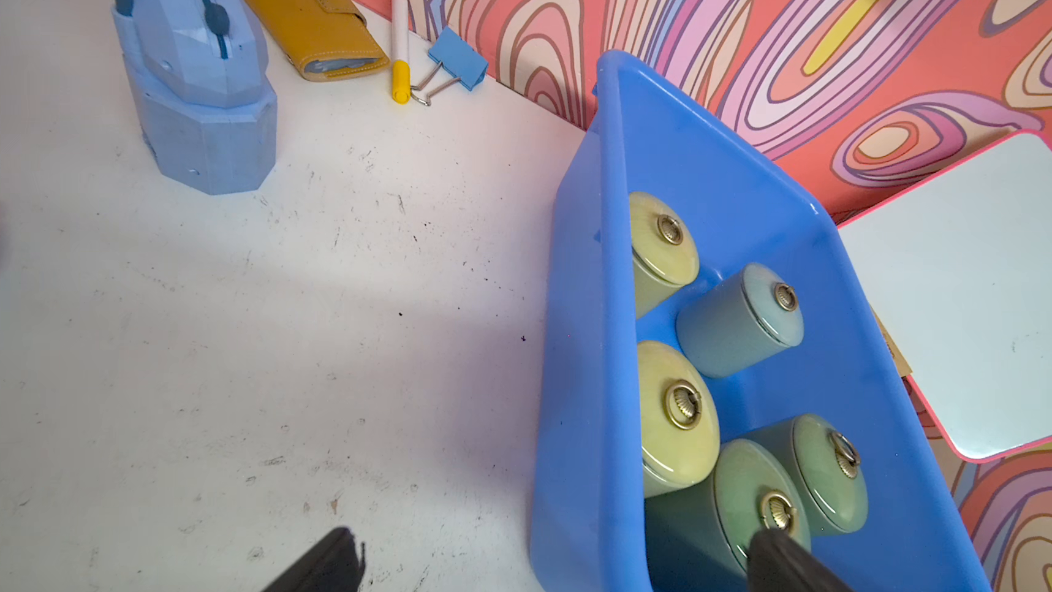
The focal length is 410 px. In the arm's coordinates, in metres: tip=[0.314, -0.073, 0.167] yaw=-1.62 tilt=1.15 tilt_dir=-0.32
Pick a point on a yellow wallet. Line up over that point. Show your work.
Yellow wallet: pixel (315, 22)
Where the gripper would land: (392, 589)
Offset right in the image: about -0.141 m
Offset up in the image: about 0.346 m
Image right, in the arm's axes = (cos(yaw), sin(yaw)) = (cos(-1.62), sin(-1.62)) = (-0.049, -0.999)
Image up, in the arm's axes = (-sin(yaw), cos(yaw)) = (0.999, -0.049)
Move = offset right * image right + offset up * image up = -0.141 * (-0.049, -0.999) + 0.346 * (0.999, -0.049) = (0.353, 0.124) m
Target = tip + move = (0.314, -0.073) + (0.353, 0.124) = (0.667, 0.051) m
Distance to move = sqrt(0.353^2 + 0.124^2) = 0.374 m
Lined up already (within 0.02 m)? 0.374 >= 0.02, so no
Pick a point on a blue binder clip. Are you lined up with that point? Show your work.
Blue binder clip: pixel (454, 56)
Where the gripper would land: (392, 589)
Offset right in the image: about -0.038 m, after correcting for the viewing angle (in raw pixels, the point is right of the landing spot)
Offset up in the image: about 0.420 m
Image right, in the arm's axes = (cos(yaw), sin(yaw)) = (cos(-1.62), sin(-1.62)) = (-0.049, -0.999)
Image up, in the arm's axes = (-sin(yaw), cos(yaw)) = (0.999, -0.049)
Move = offset right * image right + offset up * image up = -0.038 * (-0.049, -0.999) + 0.420 * (0.999, -0.049) = (0.421, 0.017) m
Target = tip + move = (0.314, -0.073) + (0.421, 0.017) = (0.735, -0.056) m
Distance to move = sqrt(0.421^2 + 0.017^2) = 0.421 m
Lined up (within 0.02 m)? 0.421 >= 0.02, so no
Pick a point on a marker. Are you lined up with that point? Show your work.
Marker: pixel (401, 71)
Where the gripper would land: (392, 589)
Offset right in the image: about -0.076 m, after correcting for the viewing angle (in raw pixels, the point is right of the landing spot)
Offset up in the image: about 0.355 m
Image right, in the arm's axes = (cos(yaw), sin(yaw)) = (cos(-1.62), sin(-1.62)) = (-0.049, -0.999)
Image up, in the arm's axes = (-sin(yaw), cos(yaw)) = (0.999, -0.049)
Move = offset right * image right + offset up * image up = -0.076 * (-0.049, -0.999) + 0.355 * (0.999, -0.049) = (0.358, 0.059) m
Target = tip + move = (0.314, -0.073) + (0.358, 0.059) = (0.672, -0.014) m
Distance to move = sqrt(0.358^2 + 0.059^2) = 0.363 m
Lined up (within 0.02 m)? 0.363 >= 0.02, so no
